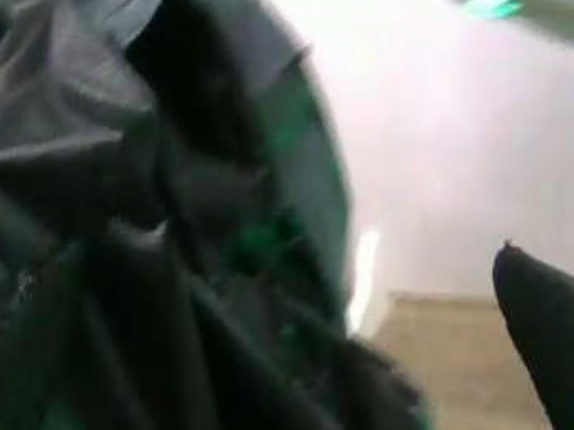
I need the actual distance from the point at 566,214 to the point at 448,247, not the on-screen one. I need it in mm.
~174 mm
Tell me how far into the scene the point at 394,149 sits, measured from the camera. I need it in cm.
~86.2 cm
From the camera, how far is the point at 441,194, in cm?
~84.1 cm
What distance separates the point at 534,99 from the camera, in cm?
~71.3 cm
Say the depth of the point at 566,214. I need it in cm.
~74.0 cm
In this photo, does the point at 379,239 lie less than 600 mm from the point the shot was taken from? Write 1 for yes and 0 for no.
0
